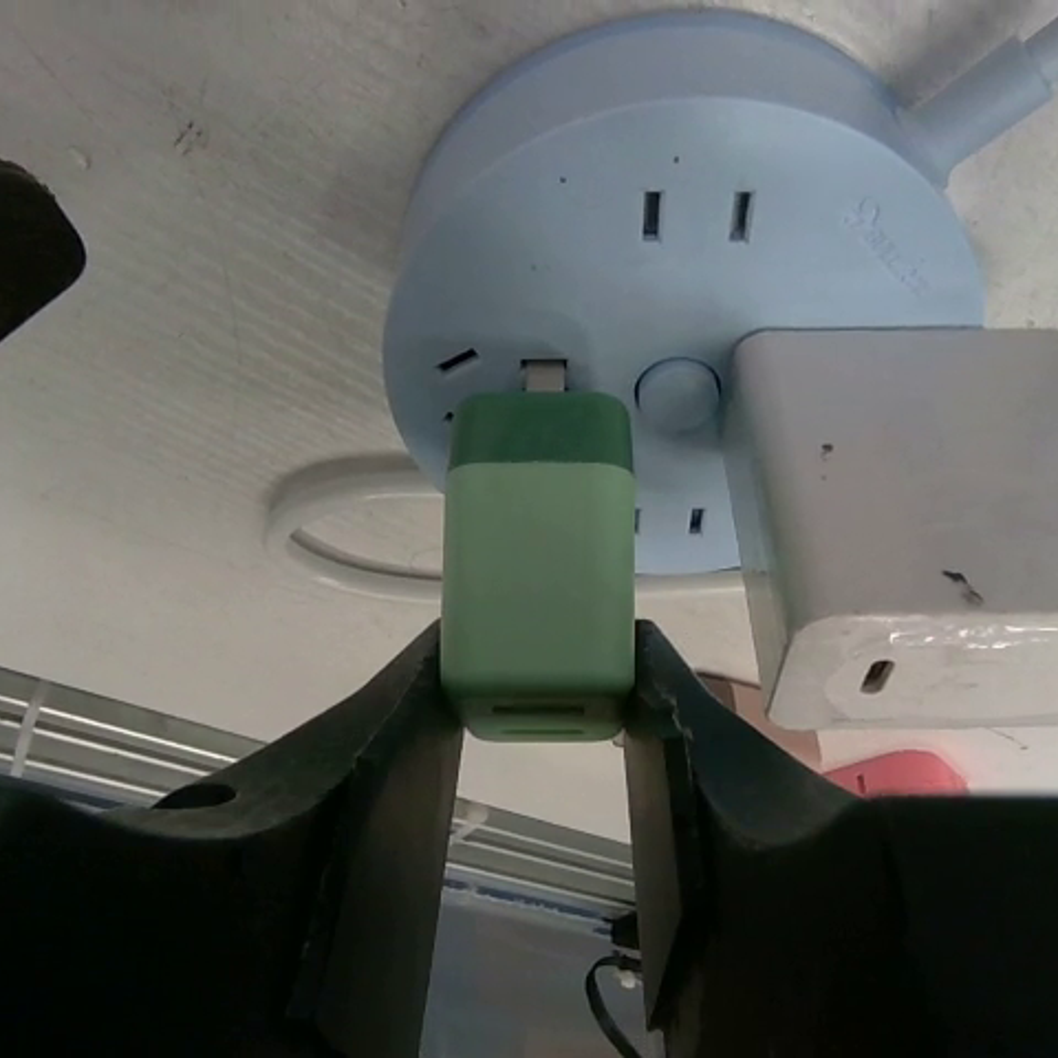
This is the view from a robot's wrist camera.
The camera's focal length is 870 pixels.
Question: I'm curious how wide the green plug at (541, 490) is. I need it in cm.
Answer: 2.6 centimeters

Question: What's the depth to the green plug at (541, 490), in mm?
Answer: 122 millimeters

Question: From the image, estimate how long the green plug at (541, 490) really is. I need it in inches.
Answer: 2.4 inches

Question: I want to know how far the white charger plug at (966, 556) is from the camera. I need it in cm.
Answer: 10.8 centimeters

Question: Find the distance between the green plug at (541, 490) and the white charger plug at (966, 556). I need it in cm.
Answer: 5.7 centimeters

